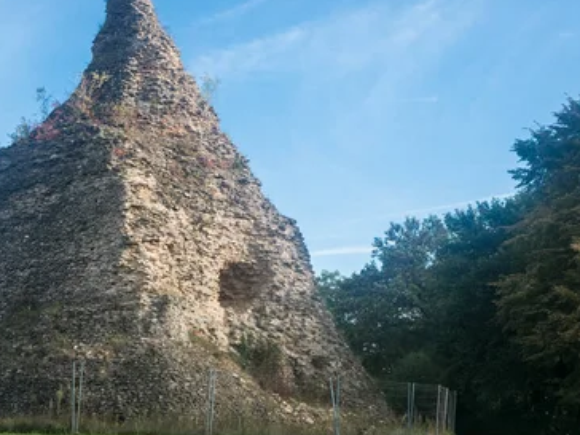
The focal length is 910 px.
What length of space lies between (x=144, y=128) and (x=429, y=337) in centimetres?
1983

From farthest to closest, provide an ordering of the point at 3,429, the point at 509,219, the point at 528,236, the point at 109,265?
the point at 509,219, the point at 528,236, the point at 109,265, the point at 3,429

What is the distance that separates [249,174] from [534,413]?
15539 mm

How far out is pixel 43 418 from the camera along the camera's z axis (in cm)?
2246

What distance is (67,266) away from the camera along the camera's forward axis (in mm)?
28026

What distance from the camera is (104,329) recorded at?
25.9 m

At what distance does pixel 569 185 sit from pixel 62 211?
1815cm

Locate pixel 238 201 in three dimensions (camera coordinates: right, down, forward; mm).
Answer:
(-1900, -585, 33394)

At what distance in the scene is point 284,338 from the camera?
1242 inches

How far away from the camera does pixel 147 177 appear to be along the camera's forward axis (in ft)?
96.9

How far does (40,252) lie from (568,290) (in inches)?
675

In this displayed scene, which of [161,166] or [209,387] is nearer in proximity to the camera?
[209,387]

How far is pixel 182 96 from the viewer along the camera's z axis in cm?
3481

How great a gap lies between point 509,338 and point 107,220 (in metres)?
15.9

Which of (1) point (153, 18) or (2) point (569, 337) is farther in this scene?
(1) point (153, 18)

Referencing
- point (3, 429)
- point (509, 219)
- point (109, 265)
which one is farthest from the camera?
point (509, 219)

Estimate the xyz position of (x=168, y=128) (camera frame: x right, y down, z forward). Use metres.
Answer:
(-4.46, -3.26, 33.24)

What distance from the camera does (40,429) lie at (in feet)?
72.2

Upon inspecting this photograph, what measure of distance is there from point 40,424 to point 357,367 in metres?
14.1

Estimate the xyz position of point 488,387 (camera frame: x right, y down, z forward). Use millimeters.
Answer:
(7684, 6606, 35774)

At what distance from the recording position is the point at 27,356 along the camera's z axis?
84.0 feet

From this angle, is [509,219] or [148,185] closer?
[148,185]

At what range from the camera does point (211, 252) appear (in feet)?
101
